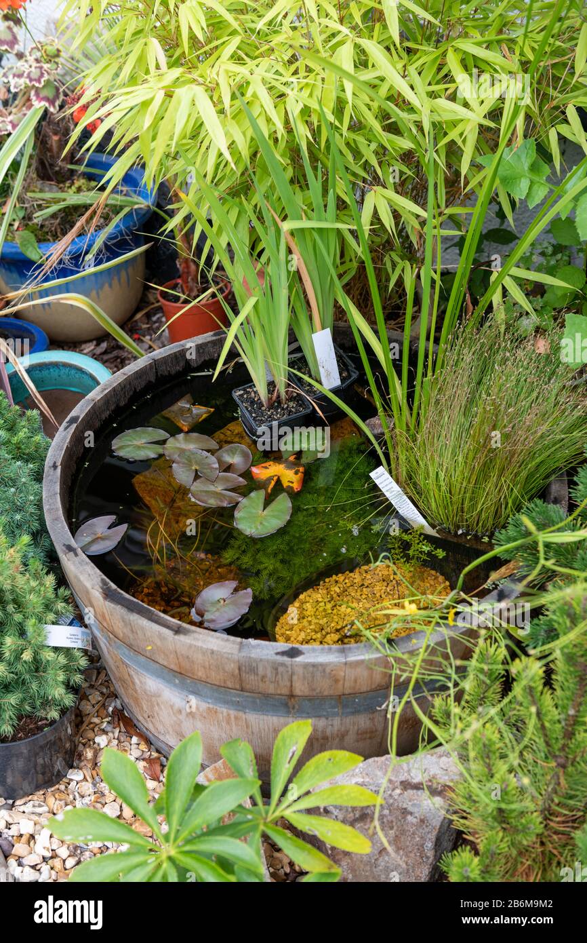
> Which one is more in the foreground, the terracotta flower pot at pixel (193, 313) or the black plastic plant pot at pixel (270, 425)? Tell me briefly.
Pretty sure it's the black plastic plant pot.
> How long would a straight line from the large grey rock at pixel (396, 819) to point (145, 515) be? Tell me briefly.
It's about 0.54 m.
> which of the large grey rock and point (274, 543) does the camera see from farther away
Tell me briefly.
Point (274, 543) is further away.
> Would point (145, 515) be more than 3 m from the camera in this shot? Answer yes or no.
No
> Say whether point (456, 486) is located less than 0.56 m from the camera that shot this. Answer yes or no.
No
> distance camera point (447, 520)
Tell me briefly.
It's roughly 1.36 m from the lens.
